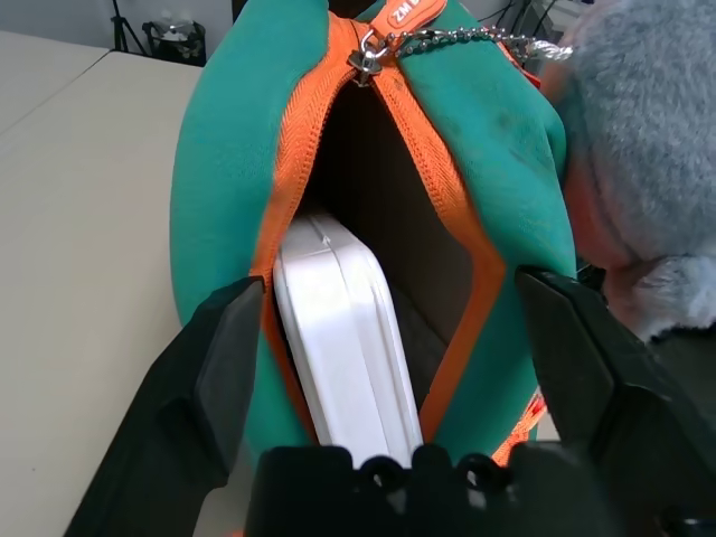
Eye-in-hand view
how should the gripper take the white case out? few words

Grip its sides, pull out slowly, avoid snagging the zipper.

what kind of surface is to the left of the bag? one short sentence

It's a plain, pale, flat surface that looks like a tabletop.

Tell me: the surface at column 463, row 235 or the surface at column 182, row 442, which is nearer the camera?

the surface at column 182, row 442

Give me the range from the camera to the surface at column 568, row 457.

6.8 cm

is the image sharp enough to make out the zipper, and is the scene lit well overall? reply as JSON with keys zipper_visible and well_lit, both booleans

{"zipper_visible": true, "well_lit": true}

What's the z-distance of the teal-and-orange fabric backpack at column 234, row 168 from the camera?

12.1 cm

